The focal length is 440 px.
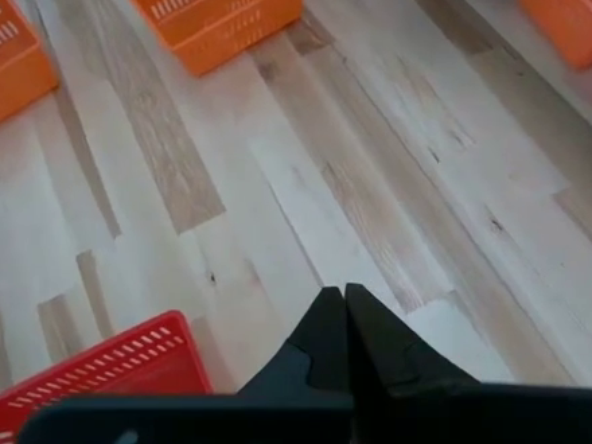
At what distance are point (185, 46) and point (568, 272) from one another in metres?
0.365

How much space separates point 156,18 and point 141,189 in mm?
191

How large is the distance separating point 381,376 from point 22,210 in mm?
430

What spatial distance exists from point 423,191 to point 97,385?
301mm

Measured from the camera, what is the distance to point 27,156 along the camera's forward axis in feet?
1.389

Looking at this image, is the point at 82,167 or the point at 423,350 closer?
the point at 423,350

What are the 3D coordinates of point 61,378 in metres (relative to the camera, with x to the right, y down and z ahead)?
(-0.161, 0.108, 0.295)

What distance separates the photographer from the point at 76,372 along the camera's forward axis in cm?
29.9

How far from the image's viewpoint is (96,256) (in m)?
0.377

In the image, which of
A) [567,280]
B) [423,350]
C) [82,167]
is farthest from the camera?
[82,167]

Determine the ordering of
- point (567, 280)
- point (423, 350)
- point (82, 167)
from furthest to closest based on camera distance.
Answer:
point (82, 167)
point (567, 280)
point (423, 350)

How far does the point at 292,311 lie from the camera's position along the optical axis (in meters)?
0.343

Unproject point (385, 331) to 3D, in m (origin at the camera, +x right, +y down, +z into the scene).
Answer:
(0.016, 0.020, 0.078)

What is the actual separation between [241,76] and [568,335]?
359 millimetres

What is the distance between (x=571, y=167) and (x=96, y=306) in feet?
1.352

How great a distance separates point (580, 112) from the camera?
34.0 centimetres

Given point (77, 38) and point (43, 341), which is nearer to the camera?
point (43, 341)

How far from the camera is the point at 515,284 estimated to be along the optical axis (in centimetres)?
33.3

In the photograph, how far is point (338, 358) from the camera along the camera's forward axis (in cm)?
6.8

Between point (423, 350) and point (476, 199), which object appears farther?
point (476, 199)

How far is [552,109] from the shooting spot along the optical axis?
384 mm

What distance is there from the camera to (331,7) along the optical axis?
1.486 feet

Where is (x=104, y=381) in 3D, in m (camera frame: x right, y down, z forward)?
(-0.146, 0.121, 0.328)
